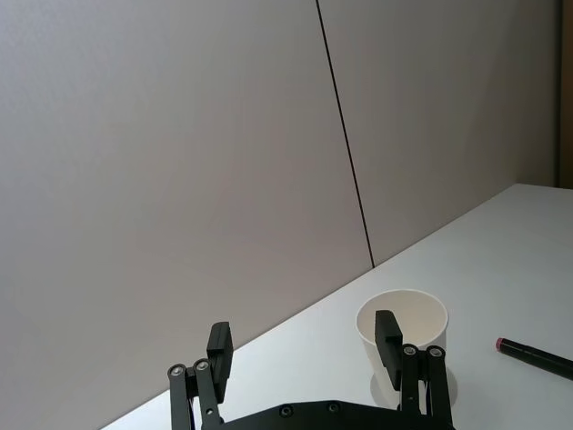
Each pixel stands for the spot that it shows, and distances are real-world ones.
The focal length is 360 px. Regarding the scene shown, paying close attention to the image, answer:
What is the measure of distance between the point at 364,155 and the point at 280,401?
378 millimetres

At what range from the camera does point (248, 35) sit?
1.490 feet

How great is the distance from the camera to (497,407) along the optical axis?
1.172 feet

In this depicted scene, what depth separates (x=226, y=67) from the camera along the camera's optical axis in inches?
17.69

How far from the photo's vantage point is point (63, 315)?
417mm

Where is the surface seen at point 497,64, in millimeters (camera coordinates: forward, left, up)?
(686, -413, 295)

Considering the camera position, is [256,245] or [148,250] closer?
[148,250]

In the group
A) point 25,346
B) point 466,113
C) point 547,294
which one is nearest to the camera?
point 25,346

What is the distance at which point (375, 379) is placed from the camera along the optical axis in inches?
16.65

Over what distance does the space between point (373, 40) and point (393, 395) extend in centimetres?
48.7

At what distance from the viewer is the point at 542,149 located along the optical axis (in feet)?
2.71

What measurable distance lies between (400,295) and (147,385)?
1.164 feet

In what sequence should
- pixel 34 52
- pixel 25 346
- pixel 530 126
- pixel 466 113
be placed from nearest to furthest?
1. pixel 34 52
2. pixel 25 346
3. pixel 466 113
4. pixel 530 126

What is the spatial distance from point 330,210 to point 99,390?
0.40 metres

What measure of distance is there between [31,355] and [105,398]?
0.11 meters

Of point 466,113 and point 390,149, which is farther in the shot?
point 466,113

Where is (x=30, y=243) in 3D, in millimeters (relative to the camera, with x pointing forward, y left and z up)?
(388, 279, -31)

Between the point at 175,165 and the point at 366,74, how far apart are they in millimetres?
322

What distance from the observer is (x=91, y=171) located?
1.318ft

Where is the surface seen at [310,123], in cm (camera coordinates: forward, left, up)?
(52.2, -3.5, 13.4)

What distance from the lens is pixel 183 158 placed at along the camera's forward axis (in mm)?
447

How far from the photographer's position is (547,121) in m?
0.81
